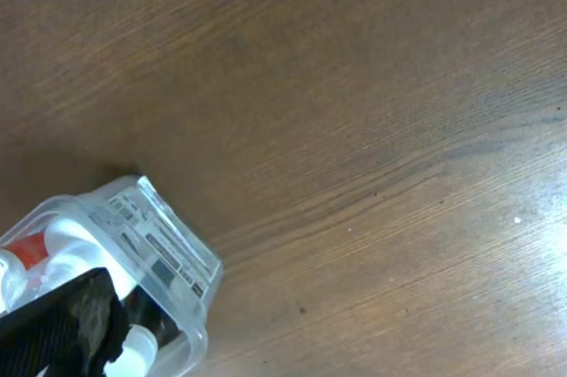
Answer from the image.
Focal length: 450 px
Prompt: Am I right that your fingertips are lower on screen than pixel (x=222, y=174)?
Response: yes

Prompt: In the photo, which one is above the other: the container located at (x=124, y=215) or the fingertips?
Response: the container located at (x=124, y=215)

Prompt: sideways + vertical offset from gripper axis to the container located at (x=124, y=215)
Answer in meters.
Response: 0.134 m left / 0.098 m down

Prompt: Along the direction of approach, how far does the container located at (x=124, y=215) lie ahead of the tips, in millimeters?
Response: 166 mm

